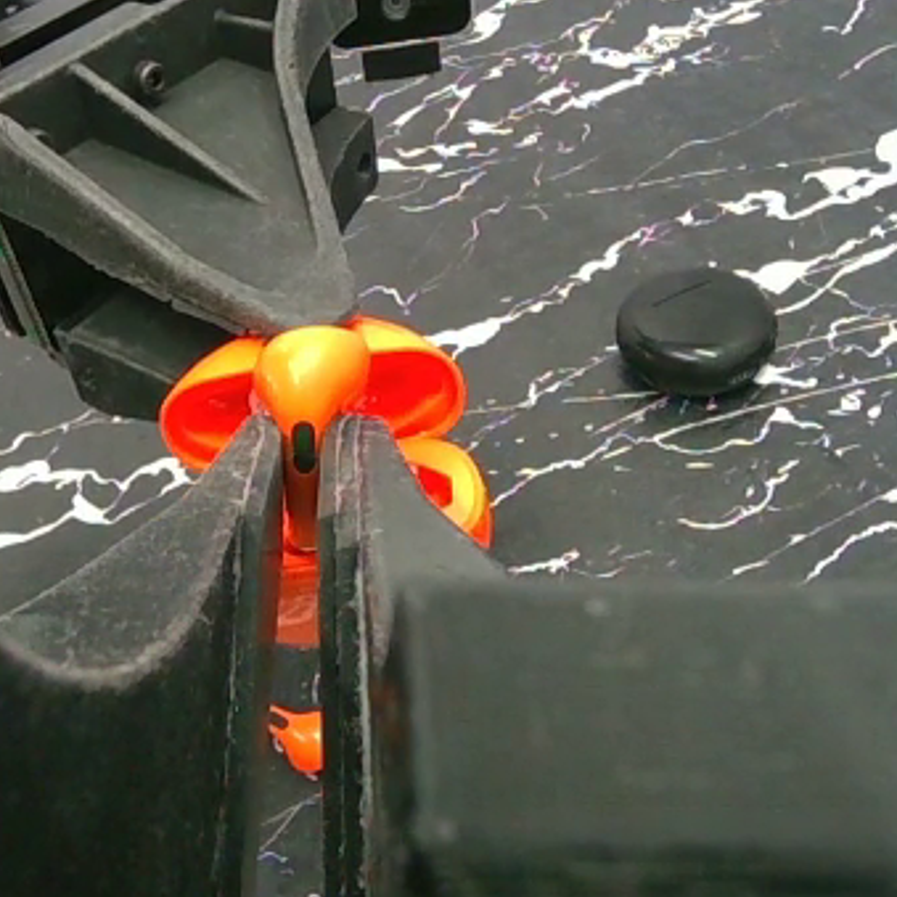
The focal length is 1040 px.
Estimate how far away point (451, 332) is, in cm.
37.2
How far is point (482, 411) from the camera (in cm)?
34.0
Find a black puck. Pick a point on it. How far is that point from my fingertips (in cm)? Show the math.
Where the fingertips would meet: at (307, 432), depth ≈ 14.9 cm
Black puck: at (699, 329), depth ≈ 32.0 cm
Ahead = object depth − fingertip depth = 32.0 − 14.9 = 17.1 cm
Right of the fingertips ≈ 11.1 cm
Down from the fingertips ≈ -1.2 cm
Straight-line distance = √(ahead² + right² + down²) = √(17.1² + 11.1² + (-1.2)²) = 20.4 cm
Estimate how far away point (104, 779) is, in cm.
5.0
